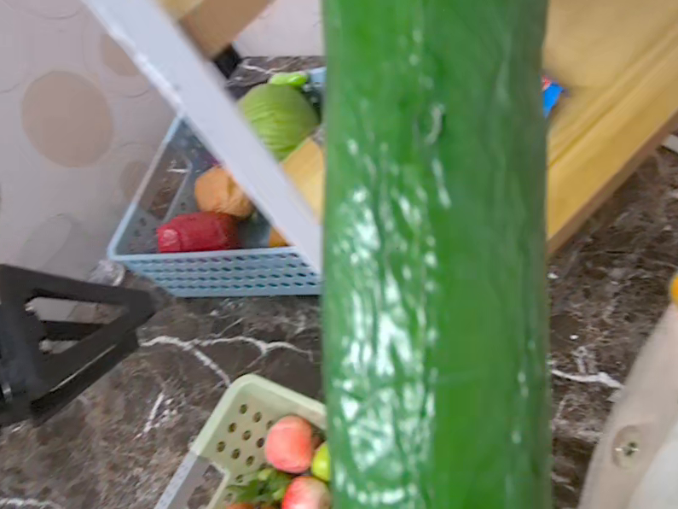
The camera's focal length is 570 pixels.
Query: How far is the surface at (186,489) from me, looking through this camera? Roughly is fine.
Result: 0.41 metres
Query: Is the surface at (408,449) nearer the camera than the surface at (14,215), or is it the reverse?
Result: The surface at (408,449)
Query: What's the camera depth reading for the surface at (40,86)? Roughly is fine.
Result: 0.78 metres
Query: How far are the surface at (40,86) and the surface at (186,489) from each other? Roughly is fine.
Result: 0.55 metres
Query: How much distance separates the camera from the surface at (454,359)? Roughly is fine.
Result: 0.06 metres
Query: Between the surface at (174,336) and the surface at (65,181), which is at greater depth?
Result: The surface at (65,181)
